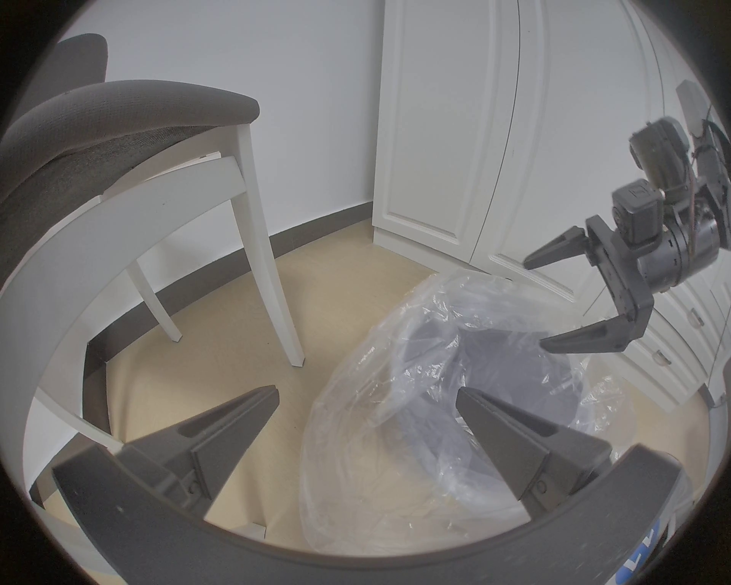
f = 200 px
Between the spot at pixel (466, 165) and the spot at pixel (361, 462), which is further from where the shot was taken?
The spot at pixel (466, 165)
Along the viewing direction, how far away is the spot at pixel (244, 267) in inches? Round it.
24 inches
How far are the spot at pixel (426, 144) and the spot at pixel (397, 262) from each other in inches? Round it.
16 inches
What's the range from the camera to the spot at pixel (426, 144) in inches? Round it.
19 inches
Which one is closer up, the spot at pixel (397, 262) or the spot at pixel (245, 416)?
The spot at pixel (245, 416)
What's the 3D distance the spot at pixel (361, 462) to the spot at pixel (245, 416) in inches? Round it.
12 inches
Range to the spot at pixel (476, 173) in inches? Round it.
17 inches
